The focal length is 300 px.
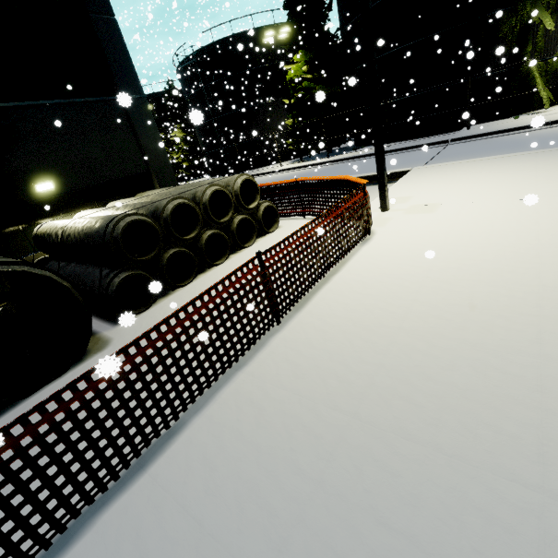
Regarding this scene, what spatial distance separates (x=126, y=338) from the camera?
519 cm

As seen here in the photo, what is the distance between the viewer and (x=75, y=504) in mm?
2335

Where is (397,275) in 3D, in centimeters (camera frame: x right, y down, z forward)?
(183, -6, 454)

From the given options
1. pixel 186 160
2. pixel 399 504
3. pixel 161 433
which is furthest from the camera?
pixel 186 160

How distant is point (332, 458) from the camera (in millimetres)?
2323

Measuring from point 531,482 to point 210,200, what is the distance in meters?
7.78

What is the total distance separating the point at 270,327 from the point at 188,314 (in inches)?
54.7

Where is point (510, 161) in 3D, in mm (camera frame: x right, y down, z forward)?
(7193, -3639, 8972)

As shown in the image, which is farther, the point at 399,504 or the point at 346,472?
the point at 346,472

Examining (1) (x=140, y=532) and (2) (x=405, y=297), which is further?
(2) (x=405, y=297)

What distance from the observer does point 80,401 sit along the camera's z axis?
230 centimetres

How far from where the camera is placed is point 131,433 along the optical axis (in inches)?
121

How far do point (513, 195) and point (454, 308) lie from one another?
15.4ft

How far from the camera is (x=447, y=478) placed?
2009 mm

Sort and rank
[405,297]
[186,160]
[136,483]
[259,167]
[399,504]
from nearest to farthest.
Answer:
[399,504] → [136,483] → [405,297] → [259,167] → [186,160]

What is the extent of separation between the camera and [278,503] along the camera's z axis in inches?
84.0

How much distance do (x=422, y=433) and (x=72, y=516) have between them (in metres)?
2.82

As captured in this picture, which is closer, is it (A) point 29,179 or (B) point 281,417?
(B) point 281,417

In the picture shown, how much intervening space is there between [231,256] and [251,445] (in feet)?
18.6

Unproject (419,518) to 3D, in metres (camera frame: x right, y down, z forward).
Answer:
(0.88, 1.49, 1.86)

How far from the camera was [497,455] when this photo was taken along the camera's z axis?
80.8 inches

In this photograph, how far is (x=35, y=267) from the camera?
434 cm

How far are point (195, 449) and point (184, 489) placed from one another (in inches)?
13.1
